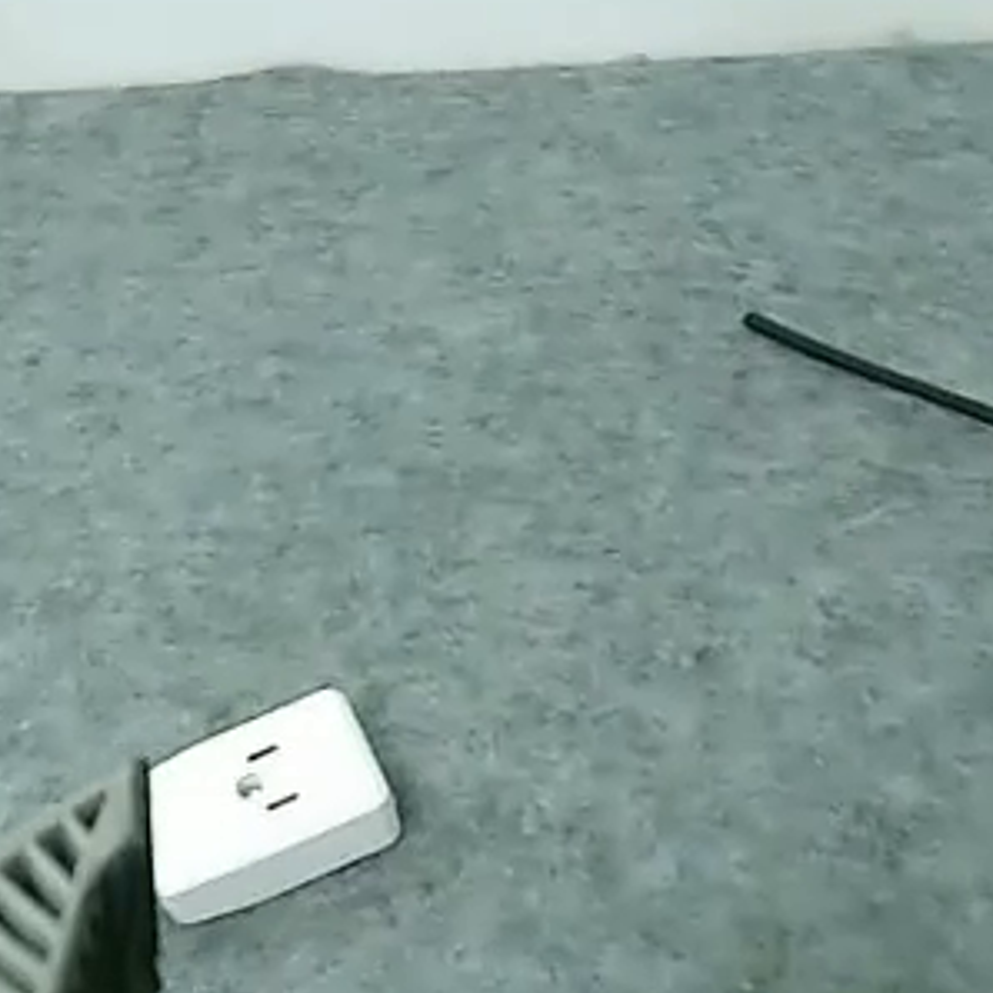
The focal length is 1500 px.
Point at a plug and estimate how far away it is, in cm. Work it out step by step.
Position in the image: (278, 801)
Endpoints: (226, 734), (293, 886)
Apparent size = √((293 - 226)² + (886 - 734)²) = 166 px
True size ≈ 3.2 cm
Distance = focal length × true size / apparent size = 1500 × 3.2 / 166 = 28.9 cm
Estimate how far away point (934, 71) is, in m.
0.447
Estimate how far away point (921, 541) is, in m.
0.339
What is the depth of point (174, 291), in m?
0.420
